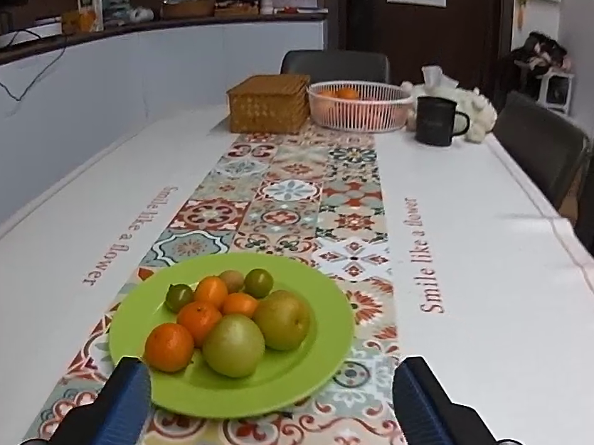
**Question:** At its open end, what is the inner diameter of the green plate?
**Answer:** 194 mm

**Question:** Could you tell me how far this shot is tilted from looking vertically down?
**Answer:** 62 deg

